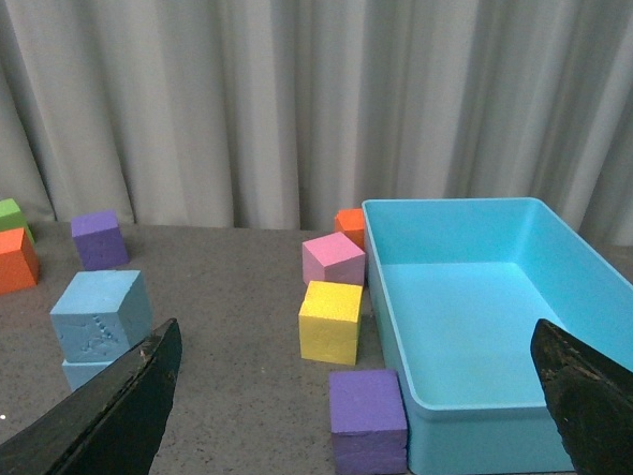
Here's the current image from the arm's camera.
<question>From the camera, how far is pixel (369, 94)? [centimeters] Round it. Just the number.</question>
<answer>61</answer>
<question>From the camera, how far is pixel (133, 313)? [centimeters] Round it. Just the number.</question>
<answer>40</answer>
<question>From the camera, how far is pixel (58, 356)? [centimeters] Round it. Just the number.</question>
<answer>47</answer>
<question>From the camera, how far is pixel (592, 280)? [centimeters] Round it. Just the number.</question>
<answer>45</answer>
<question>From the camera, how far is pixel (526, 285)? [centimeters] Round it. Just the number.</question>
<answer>57</answer>
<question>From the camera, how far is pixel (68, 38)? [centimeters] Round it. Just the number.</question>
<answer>56</answer>
